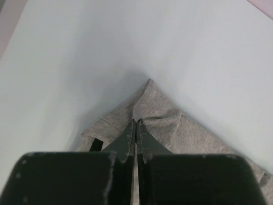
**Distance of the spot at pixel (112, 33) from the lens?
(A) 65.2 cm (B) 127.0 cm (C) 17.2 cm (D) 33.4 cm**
(C) 17.2 cm

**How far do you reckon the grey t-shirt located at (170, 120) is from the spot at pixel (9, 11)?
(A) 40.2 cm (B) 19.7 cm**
(B) 19.7 cm

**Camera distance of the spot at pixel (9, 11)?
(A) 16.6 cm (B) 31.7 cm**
(A) 16.6 cm

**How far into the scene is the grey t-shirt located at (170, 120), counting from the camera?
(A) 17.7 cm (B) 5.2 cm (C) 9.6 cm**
(A) 17.7 cm

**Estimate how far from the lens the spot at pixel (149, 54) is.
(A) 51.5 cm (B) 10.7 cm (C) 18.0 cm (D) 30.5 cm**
(C) 18.0 cm

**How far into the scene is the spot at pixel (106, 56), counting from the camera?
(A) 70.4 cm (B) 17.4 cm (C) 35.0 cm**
(B) 17.4 cm

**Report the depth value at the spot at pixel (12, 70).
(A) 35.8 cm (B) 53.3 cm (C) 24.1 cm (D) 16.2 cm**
(D) 16.2 cm

